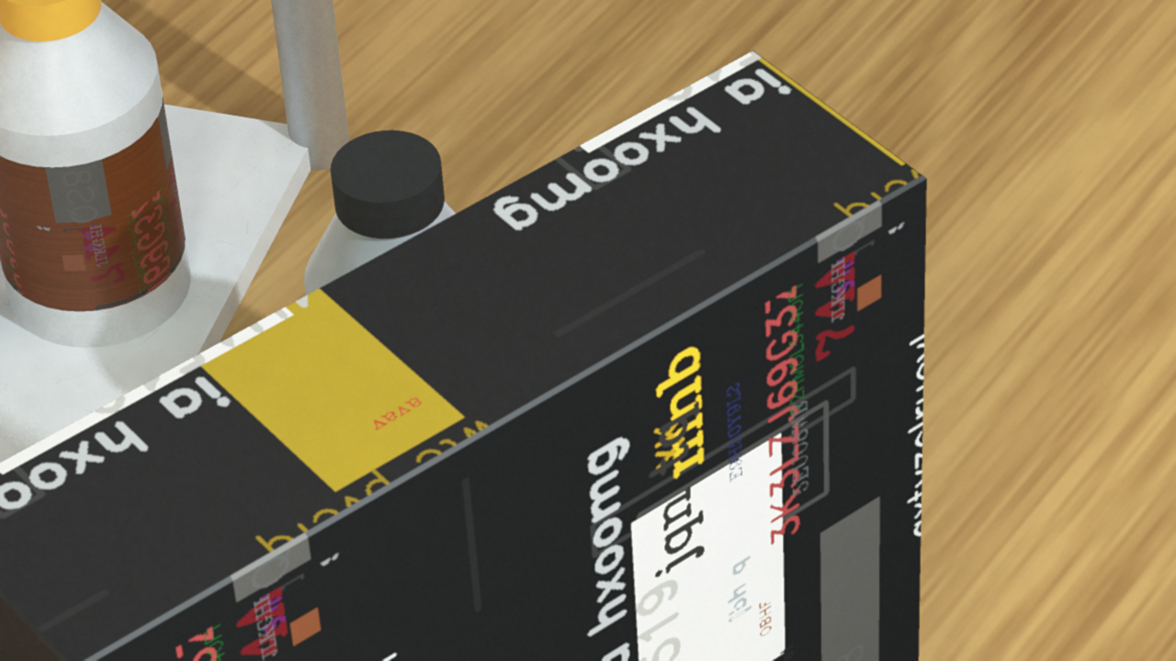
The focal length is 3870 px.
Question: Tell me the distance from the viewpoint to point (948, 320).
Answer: 117.7 centimeters

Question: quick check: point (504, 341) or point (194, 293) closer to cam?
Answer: Point (504, 341)

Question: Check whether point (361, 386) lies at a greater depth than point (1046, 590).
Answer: No

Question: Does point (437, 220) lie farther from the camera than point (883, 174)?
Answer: Yes

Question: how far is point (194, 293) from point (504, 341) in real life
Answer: 43.2 centimeters

